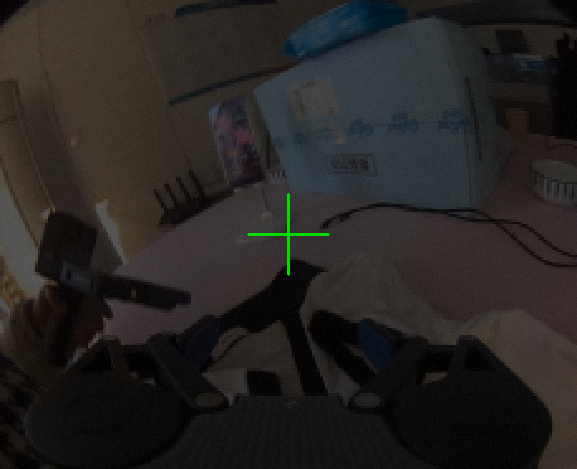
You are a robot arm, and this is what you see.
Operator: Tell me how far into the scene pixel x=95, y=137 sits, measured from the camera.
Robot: about 4.1 ft
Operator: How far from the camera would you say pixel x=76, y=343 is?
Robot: about 0.7 ft
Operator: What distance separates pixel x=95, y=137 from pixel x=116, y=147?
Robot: about 0.6 ft
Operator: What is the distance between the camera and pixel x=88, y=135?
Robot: about 4.0 ft
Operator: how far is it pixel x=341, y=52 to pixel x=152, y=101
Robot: about 5.2 ft
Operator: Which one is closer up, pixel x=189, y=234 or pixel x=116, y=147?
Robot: pixel x=189, y=234
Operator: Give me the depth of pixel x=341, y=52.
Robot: about 1.1 ft
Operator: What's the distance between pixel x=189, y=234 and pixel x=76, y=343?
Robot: about 1.5 ft
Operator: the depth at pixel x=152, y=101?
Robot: about 4.5 ft
